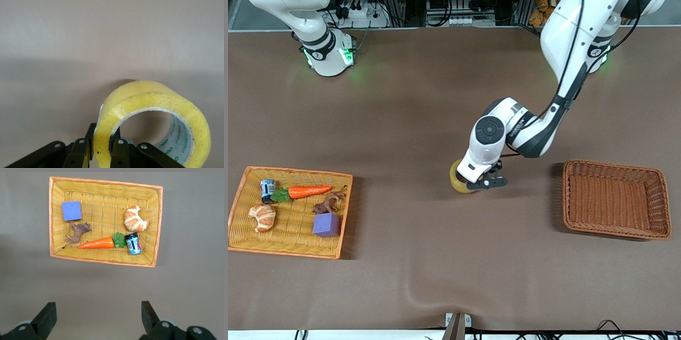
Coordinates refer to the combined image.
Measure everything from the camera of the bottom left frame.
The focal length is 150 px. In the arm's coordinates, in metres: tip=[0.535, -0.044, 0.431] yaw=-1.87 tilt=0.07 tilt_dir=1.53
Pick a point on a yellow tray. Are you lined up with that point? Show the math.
Yellow tray: pixel (104, 182)
Where the gripper would land: (112, 251)
Offset right in the picture ≈ -0.021 m
Offset up in the picture ≈ 0.246 m
Picture right, in the arm's axes = (cos(yaw), sin(yaw)) = (cos(-1.87), sin(-1.87)) = (-0.295, -0.956)
Picture up, in the arm's axes = (-sin(yaw), cos(yaw)) = (0.956, -0.295)
Move = offset right × picture right + offset up × picture up = -0.021 × (-0.295, -0.956) + 0.246 × (0.956, -0.295) = (0.241, -0.052) m
Goal = tip + move = (0.535, -0.044) + (0.241, -0.052) = (0.776, -0.096) m
Distance to move = √(0.241² + (-0.052)²) = 0.247 m
Lined up (within 0.02 m)? 0.247 ≥ 0.02, so no
